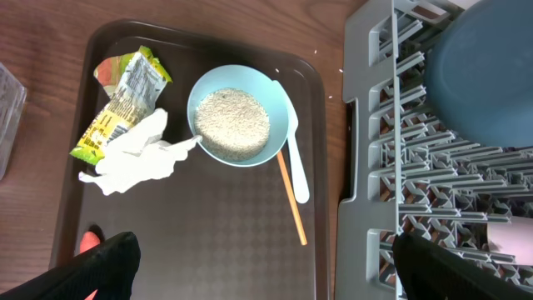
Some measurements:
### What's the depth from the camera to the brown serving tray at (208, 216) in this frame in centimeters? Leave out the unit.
31.6

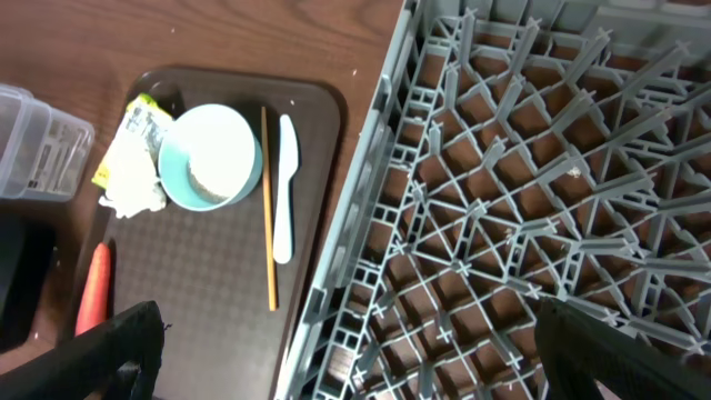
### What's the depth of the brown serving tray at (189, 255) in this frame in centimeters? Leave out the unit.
43.5

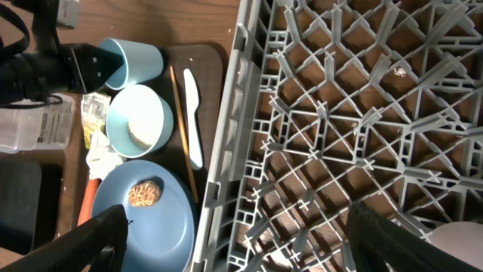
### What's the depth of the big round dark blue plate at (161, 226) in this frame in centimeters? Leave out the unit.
41.6

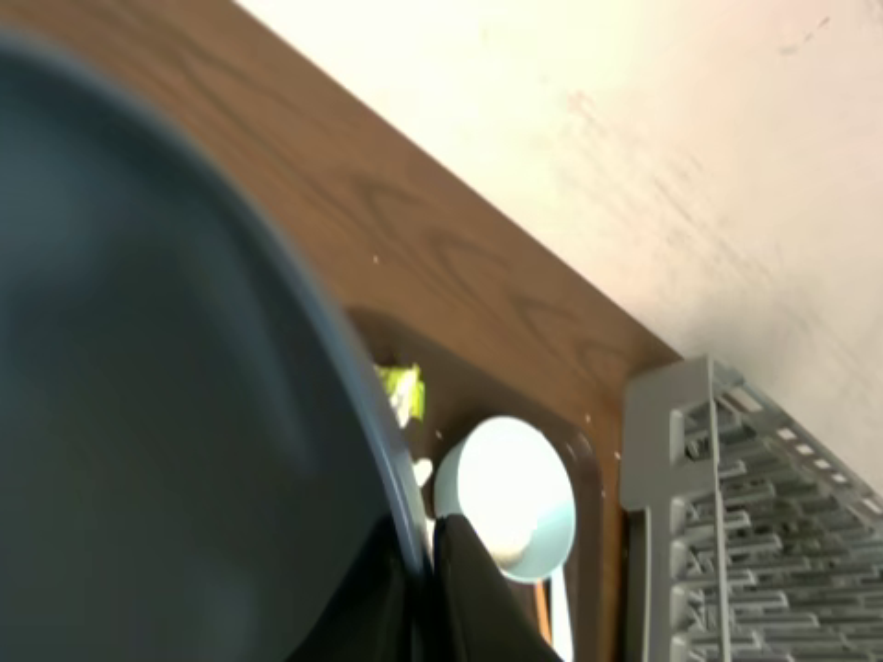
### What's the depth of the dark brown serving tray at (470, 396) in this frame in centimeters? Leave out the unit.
51.4

